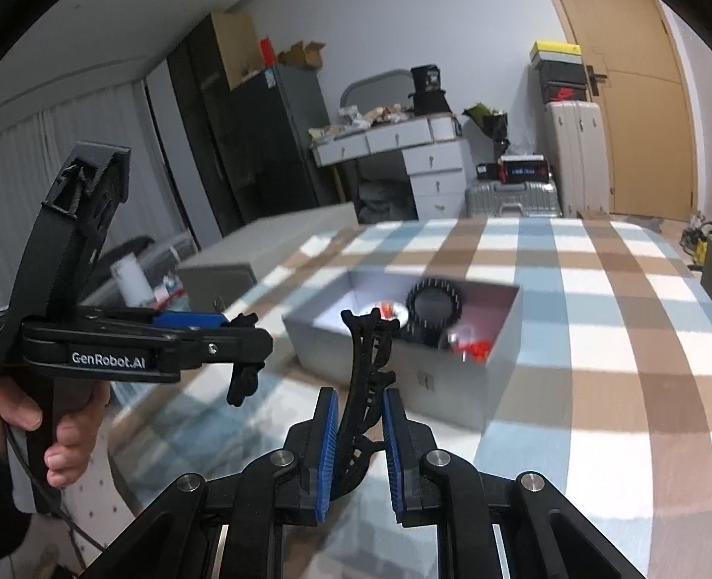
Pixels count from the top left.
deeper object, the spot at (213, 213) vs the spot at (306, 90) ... The spot at (213, 213)
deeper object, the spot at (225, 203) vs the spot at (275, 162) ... The spot at (225, 203)
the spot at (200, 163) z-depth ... 2.51 meters
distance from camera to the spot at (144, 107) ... 2.30 meters
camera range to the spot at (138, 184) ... 2.58 meters
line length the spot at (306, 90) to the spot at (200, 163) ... 1.25 meters
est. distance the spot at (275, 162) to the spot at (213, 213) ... 1.05 meters
